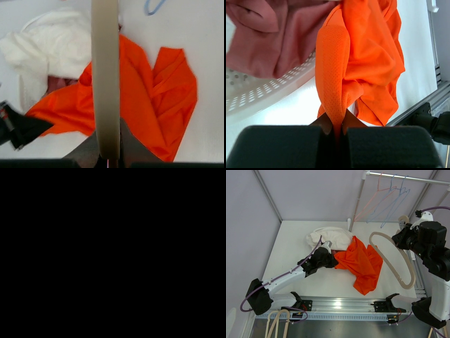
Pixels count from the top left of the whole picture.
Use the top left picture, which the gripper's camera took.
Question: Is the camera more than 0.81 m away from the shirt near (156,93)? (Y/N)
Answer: N

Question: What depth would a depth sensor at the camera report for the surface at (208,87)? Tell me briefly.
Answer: 0.554 m or so.

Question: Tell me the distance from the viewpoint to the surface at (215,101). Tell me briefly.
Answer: The surface at (215,101) sits about 0.539 m away.

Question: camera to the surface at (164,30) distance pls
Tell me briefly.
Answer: It's roughly 0.641 m from the lens.

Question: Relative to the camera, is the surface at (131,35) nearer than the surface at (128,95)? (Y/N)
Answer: N

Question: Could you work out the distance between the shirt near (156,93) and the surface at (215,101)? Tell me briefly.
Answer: About 0.156 m apart.

